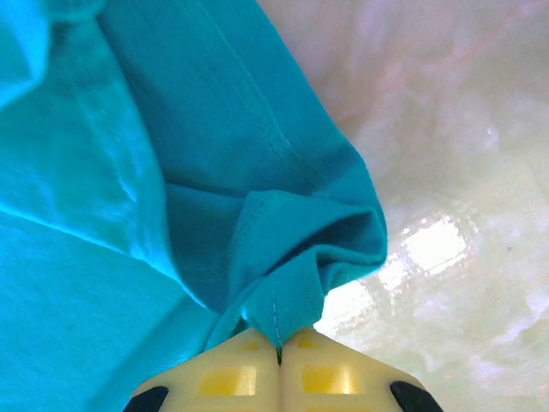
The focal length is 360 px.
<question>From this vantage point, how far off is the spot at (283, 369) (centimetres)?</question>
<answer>6.9 cm.</answer>
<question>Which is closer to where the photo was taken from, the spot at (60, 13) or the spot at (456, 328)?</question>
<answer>The spot at (60, 13).</answer>
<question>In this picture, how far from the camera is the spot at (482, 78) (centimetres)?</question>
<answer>9.6 cm.</answer>
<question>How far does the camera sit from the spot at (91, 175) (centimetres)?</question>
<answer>10.7 cm.</answer>
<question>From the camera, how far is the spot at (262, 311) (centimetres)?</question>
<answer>8.5 cm.</answer>
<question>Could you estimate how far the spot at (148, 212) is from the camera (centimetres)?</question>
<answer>10.8 cm.</answer>
